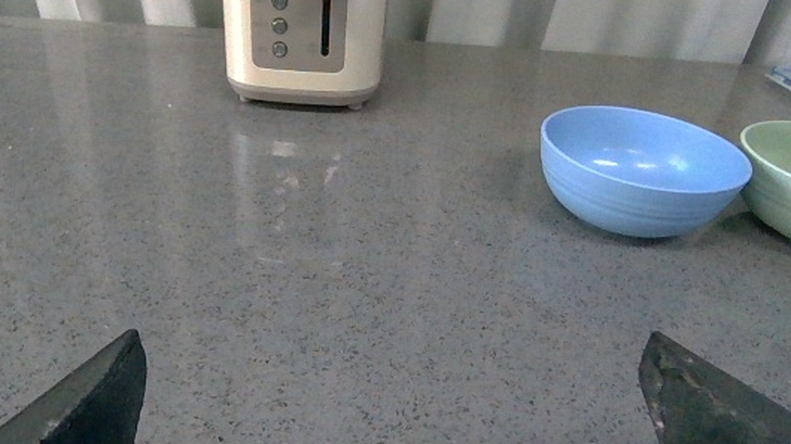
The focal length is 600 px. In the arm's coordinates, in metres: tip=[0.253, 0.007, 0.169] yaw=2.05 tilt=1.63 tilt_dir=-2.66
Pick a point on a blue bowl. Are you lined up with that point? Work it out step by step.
Blue bowl: at (648, 195)
Spot straight below the gripper: below the picture
Offset right in the picture ≈ 0.181 m
Offset up in the picture ≈ 0.238 m
Picture right, in the arm's axes = (cos(yaw), sin(yaw)) = (cos(2.05), sin(2.05)) = (-0.461, 0.887)
Picture up, in the arm's axes = (-sin(yaw), cos(yaw)) = (-0.887, -0.461)
Move = offset right × picture right + offset up × picture up = 0.181 × (-0.461, 0.887) + 0.238 × (-0.887, -0.461) = (-0.295, 0.051) m
Target = tip + move = (0.253, 0.007) + (-0.295, 0.051) = (-0.042, 0.058) m
Length of the move = √((-0.295)² + 0.051²) = 0.299 m
Lined up (within 0.02 m)? 0.299 ≥ 0.02, so no
